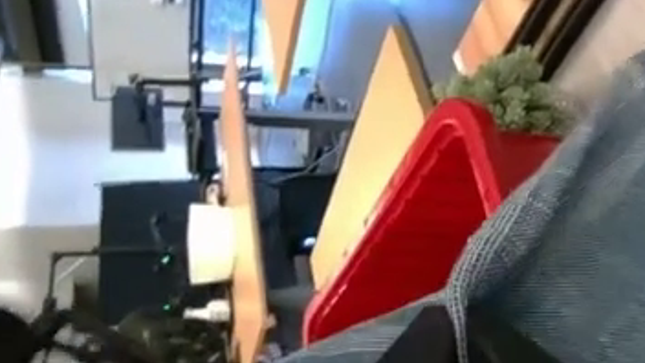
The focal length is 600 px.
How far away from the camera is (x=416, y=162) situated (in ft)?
1.489

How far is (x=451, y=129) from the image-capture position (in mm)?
411

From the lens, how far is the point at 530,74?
509 millimetres

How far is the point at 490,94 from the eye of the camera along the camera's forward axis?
0.504m

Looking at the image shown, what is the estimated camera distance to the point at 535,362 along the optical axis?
0.075 meters

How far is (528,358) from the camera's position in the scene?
0.077m

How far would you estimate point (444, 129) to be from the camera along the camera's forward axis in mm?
416
